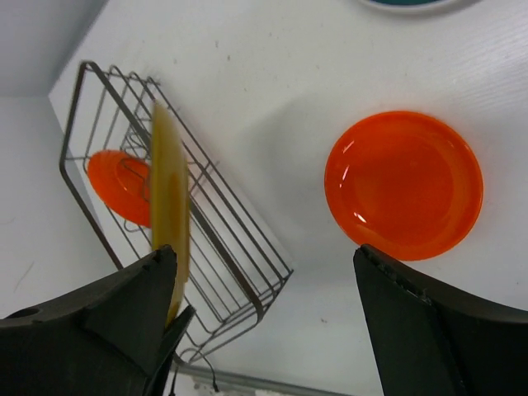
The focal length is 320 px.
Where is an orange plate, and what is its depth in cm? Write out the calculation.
Position in the image: (404, 186)
Edges: (330, 155), (479, 212)
Span in the image = √((479 - 330)² + (212 - 155)²) = 160 px
Actual span ≈ 14.6 cm
Depth = focal length × actual span / span in the image = 320 × 14.6 / 160 = 29.2 cm
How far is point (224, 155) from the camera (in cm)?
45.7
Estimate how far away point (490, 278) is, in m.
0.295
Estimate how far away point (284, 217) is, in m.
0.422
